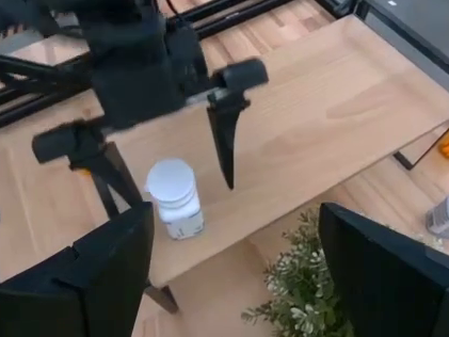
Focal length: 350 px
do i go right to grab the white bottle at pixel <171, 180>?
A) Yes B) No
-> B
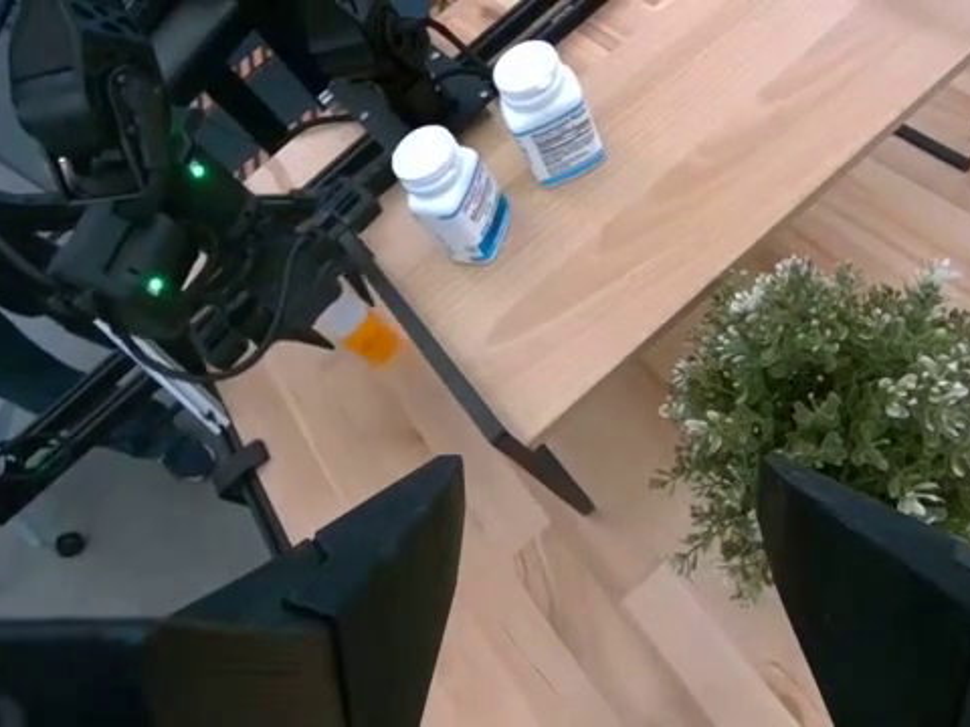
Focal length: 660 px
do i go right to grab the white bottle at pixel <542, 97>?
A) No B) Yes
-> A
